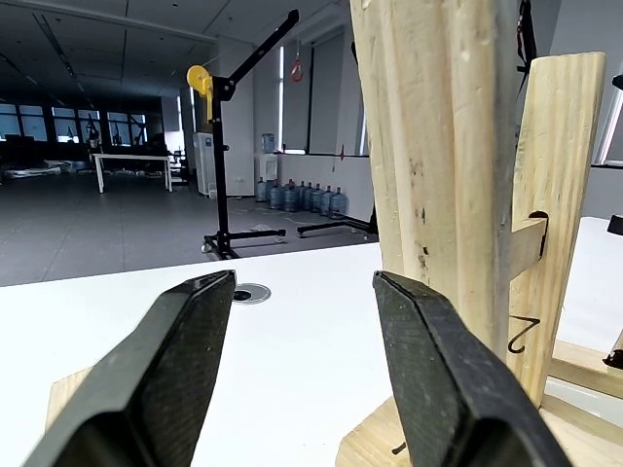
far object point (180,322) vs point (600,398): Point (600,398)
estimated depth of point (574,172): 16.9 cm
larger camera distance point (203,291) or point (270,372): Point (270,372)
distance camera to point (501,444): 4.7 cm
point (456,215) camera range: 8.3 cm
